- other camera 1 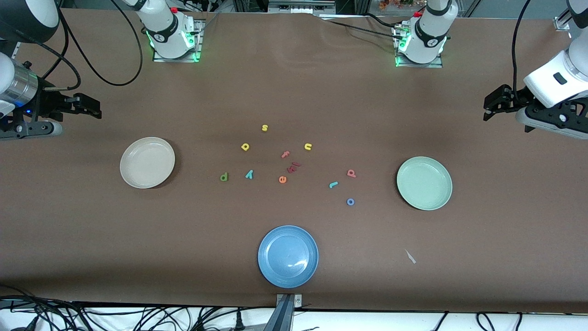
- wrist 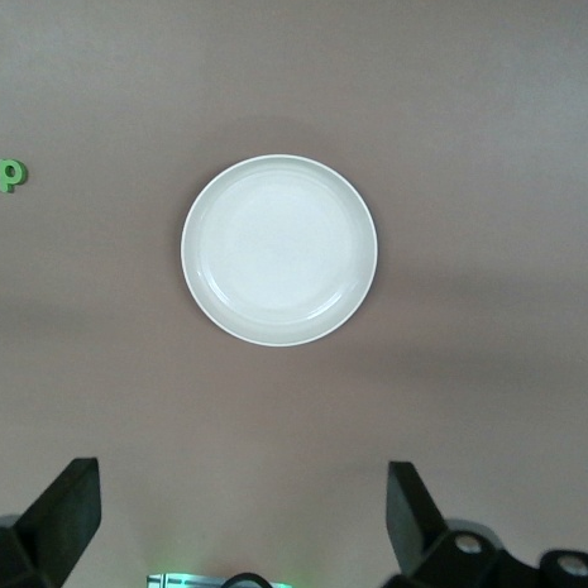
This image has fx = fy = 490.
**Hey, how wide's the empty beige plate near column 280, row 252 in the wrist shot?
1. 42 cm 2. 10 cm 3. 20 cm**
3

